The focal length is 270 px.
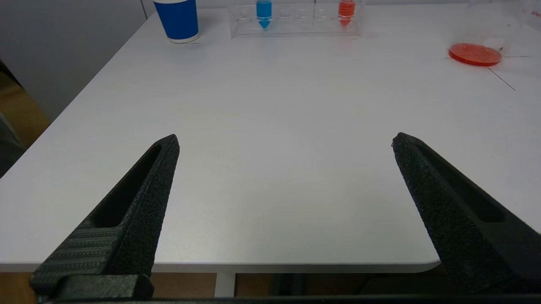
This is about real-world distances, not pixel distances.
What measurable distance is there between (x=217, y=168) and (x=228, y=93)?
0.14 meters

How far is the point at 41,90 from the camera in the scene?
828 mm

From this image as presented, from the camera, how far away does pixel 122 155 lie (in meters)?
0.31

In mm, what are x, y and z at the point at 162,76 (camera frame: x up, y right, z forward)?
(115, -165, 425)

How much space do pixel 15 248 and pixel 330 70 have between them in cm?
41.8

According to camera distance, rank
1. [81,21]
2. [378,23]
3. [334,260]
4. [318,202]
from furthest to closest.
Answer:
1. [81,21]
2. [378,23]
3. [318,202]
4. [334,260]

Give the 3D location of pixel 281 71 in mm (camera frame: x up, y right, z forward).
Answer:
(121, 21, 421)

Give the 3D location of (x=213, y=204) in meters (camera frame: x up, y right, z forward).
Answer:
(-0.052, -0.051, 0.257)

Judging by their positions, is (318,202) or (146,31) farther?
(146,31)

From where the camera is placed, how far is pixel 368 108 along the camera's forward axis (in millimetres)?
355

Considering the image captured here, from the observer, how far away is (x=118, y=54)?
47.9 cm

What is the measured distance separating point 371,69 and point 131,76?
0.38 metres

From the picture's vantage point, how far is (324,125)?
1.097ft

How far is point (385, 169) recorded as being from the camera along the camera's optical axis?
11.08 inches

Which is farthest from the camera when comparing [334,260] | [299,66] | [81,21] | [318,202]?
[81,21]

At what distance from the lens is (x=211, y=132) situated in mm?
330

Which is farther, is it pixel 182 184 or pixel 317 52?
pixel 317 52

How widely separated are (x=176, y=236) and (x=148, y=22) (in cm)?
51.9

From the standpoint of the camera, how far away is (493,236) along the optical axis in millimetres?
69

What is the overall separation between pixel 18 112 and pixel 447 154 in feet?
6.62

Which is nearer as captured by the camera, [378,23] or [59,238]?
[59,238]

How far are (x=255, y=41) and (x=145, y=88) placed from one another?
0.691 feet

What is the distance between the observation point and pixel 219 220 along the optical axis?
24.5 centimetres
